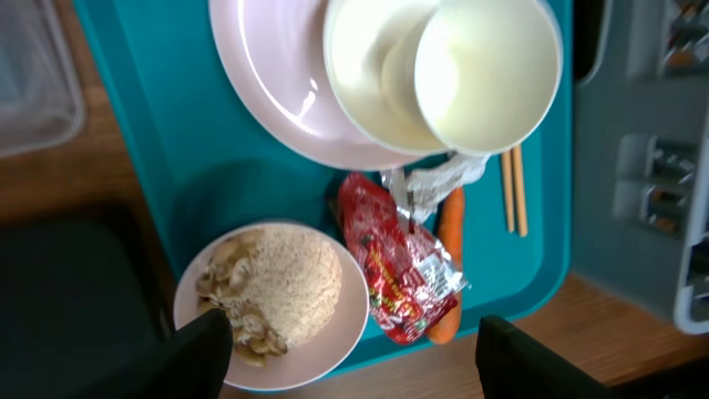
Query: How far must I push the gripper forward so the fingertips line up with the carrot at pixel [441, 333] in m? Format: JSON
Result: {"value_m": 0.136}
Query: how far up or down should you move the gripper, in its own frame, to line up on the carrot at pixel [441, 333] in m? Format: JSON Positive means up.
Result: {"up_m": -0.144}
Query: The bowl at pixel [291, 370] sits on which side of the fingers, left or right? Format: JSON
Result: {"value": "left"}
Query: How much more must the gripper move forward for its fingers to be level with the bowl at pixel [291, 370] in m? Format: JSON
Result: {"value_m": 0.106}
Query: how much to nudge the hand left or right for the carrot at pixel [441, 333]
(Unit: m) Format: JSON Count left as positive.
Result: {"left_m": -0.067}
